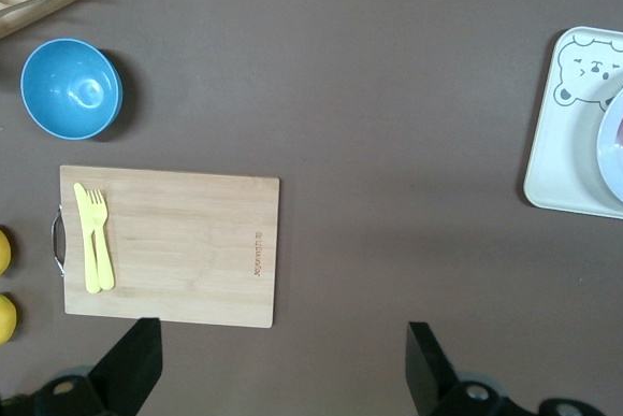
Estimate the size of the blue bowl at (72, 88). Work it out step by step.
Physical size ≈ 13.2 cm
Edge pixels: (36, 122), (103, 55)
Apparent size = sqrt((103 - 36)^2 + (122 - 55)^2) = 95 px
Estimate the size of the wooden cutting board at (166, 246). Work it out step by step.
Physical size ≈ 32.9 cm
Edge pixels: (64, 240), (277, 253)
Apparent size = sqrt((277 - 64)^2 + (253 - 240)^2) = 213 px
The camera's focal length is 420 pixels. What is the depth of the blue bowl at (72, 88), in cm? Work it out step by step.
Distance = focal length * physical size / apparent size = 420 * 13.2 / 95 = 58.4 cm
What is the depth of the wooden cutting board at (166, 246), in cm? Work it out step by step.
Distance = focal length * physical size / apparent size = 420 * 32.9 / 213 = 64.9 cm
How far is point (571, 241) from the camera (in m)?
0.647
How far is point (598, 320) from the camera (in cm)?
66.6
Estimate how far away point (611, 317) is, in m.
0.665
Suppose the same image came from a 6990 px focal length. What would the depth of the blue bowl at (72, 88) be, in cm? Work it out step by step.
Distance = focal length * physical size / apparent size = 6990 * 13.2 / 95 = 971.2 cm
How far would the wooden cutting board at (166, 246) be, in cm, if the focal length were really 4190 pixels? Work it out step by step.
Distance = focal length * physical size / apparent size = 4190 * 32.9 / 213 = 647.2 cm
